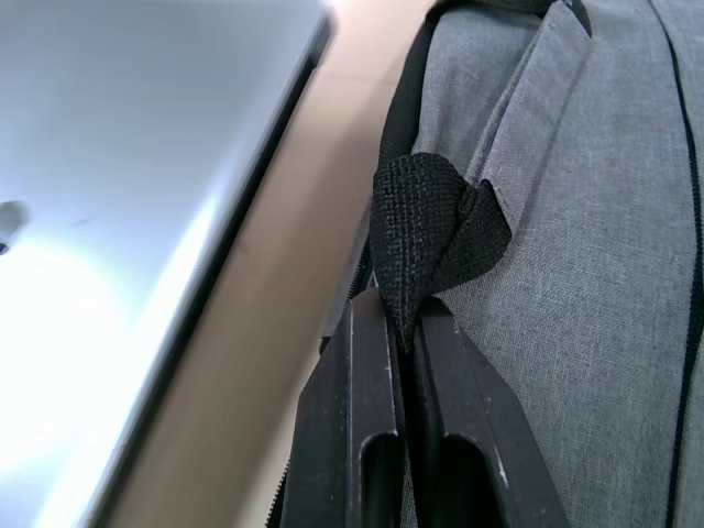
* **distance camera to pixel (371,381):** 6.7 centimetres
* **distance camera to pixel (546,326):** 10.1 centimetres
* **distance camera to pixel (554,238):** 11.1 centimetres
* **distance camera to pixel (495,429):** 6.1 centimetres
* **distance camera to pixel (564,430):** 9.1 centimetres
* **distance camera to pixel (614,362):** 9.8 centimetres
